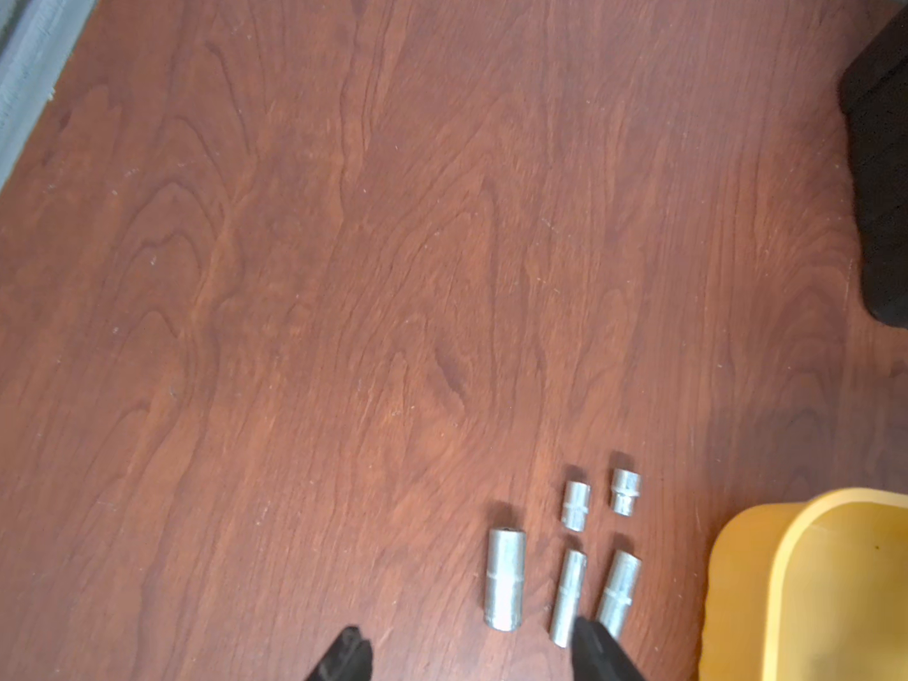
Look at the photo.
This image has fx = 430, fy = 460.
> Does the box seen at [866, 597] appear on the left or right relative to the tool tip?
Right.
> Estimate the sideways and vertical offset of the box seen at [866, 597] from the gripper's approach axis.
Right by 9.1in and down by 5.2in.
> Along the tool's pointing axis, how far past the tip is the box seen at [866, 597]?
4.4in.
